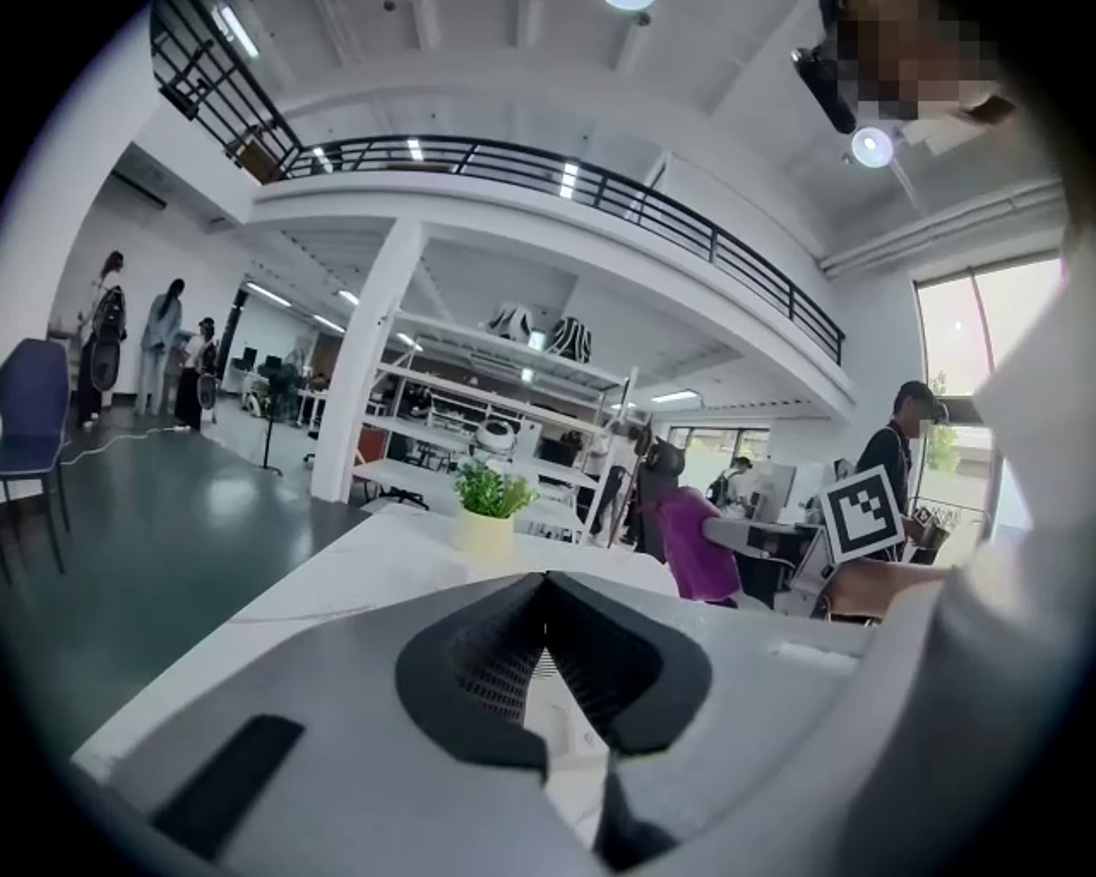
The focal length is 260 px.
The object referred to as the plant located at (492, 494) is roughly 5.4 inches long.
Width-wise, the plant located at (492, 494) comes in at 3.3 inches.
